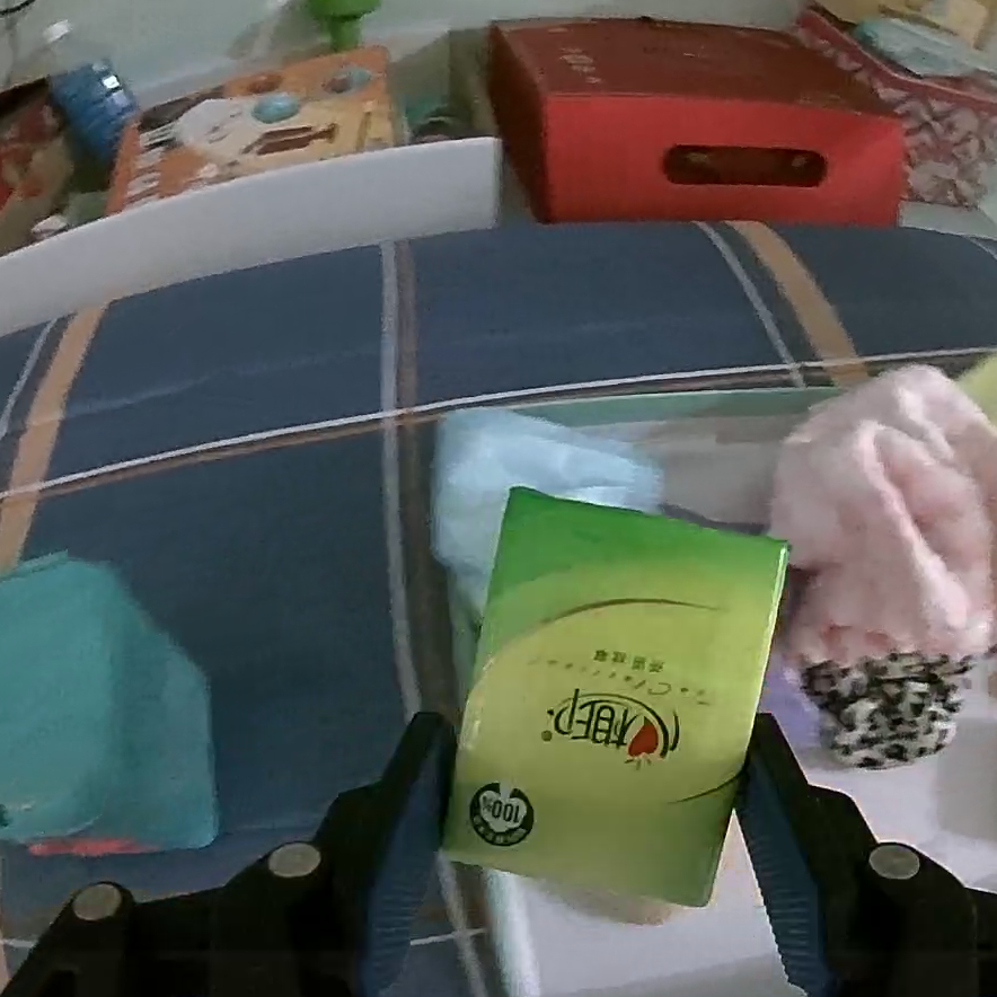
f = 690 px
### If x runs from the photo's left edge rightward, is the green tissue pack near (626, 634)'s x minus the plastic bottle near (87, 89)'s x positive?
yes

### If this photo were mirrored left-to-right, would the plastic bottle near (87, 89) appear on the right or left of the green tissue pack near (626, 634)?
right

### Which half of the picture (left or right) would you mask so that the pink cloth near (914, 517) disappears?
right

